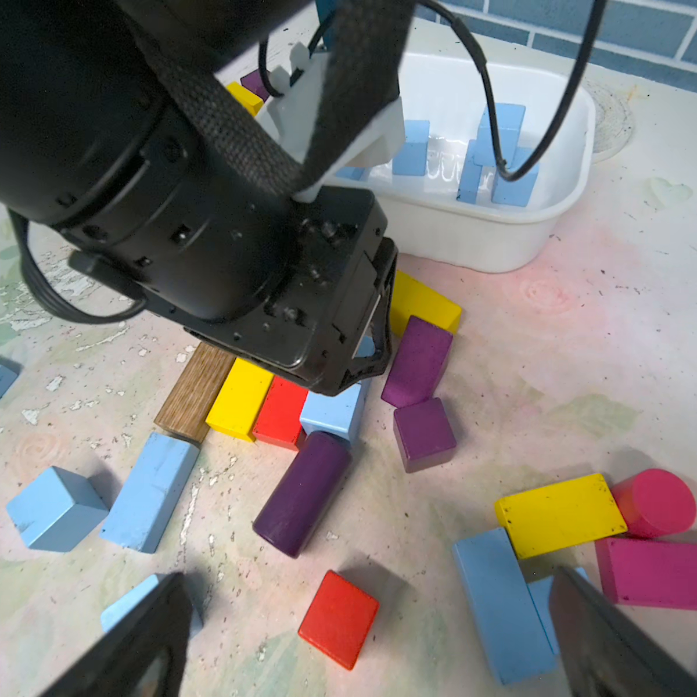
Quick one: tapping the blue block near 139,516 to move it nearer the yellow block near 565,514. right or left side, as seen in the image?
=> left
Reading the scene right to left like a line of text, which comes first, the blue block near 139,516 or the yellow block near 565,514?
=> the yellow block
